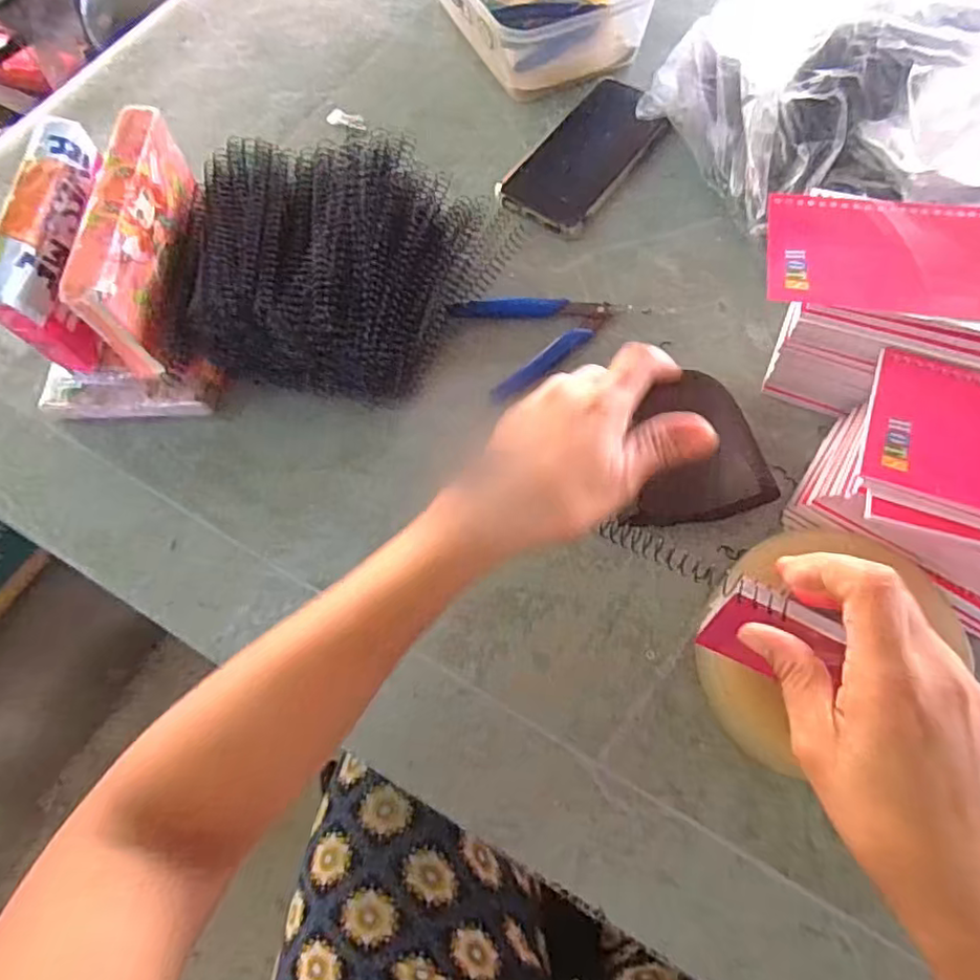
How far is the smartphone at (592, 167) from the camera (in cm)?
55.6
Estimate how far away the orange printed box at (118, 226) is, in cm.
44.2
